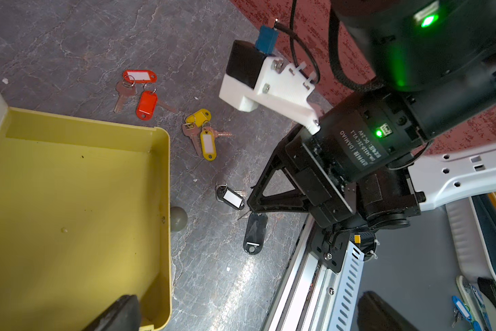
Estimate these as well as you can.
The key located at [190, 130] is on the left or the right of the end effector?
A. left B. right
A
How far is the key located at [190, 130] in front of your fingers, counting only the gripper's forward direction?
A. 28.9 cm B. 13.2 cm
A
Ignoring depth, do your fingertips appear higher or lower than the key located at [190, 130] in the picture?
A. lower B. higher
A
